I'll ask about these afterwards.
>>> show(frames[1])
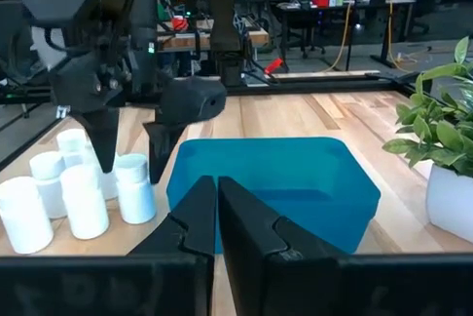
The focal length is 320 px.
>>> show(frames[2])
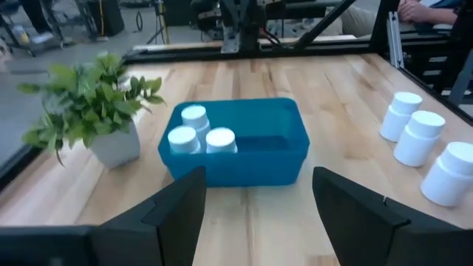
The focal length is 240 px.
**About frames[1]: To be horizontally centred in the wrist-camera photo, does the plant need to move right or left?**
Left.

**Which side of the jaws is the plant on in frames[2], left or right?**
Left.

